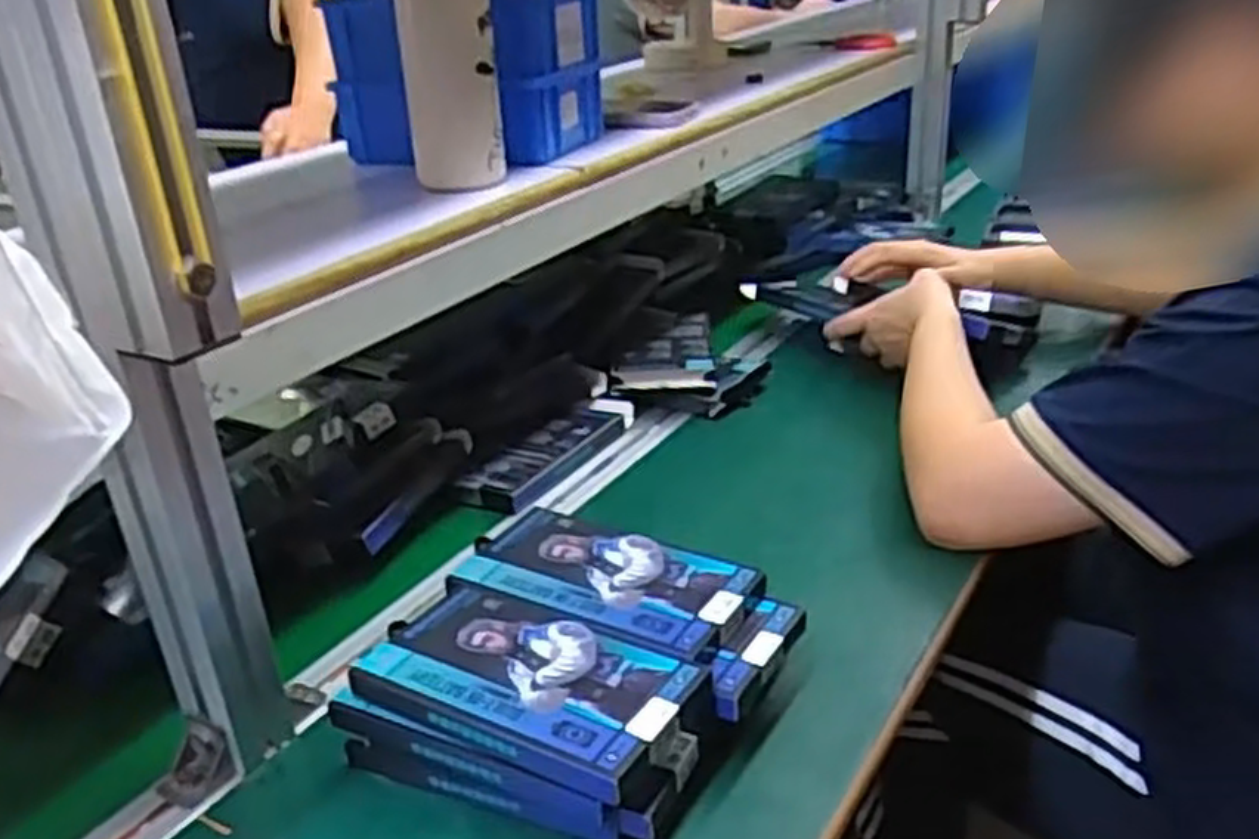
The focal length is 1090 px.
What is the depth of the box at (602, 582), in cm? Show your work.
Edges: (478, 542), (743, 628)
Actual size ≈ 16.4 cm
Size in pixels = √((743 − 478)² + (628 − 542)²) = 279 px
Distance = focal length × actual size / size in pixels = 1090 × 16.4 / 279 = 64.1 cm
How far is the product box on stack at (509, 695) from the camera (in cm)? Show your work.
Edges: (390, 633), (699, 756)
Actual size ≈ 17.3 cm
Size in pixels = √((699 − 390)² + (756 − 633)²) = 333 px
Distance = focal length × actual size / size in pixels = 1090 × 17.3 / 333 = 56.6 cm
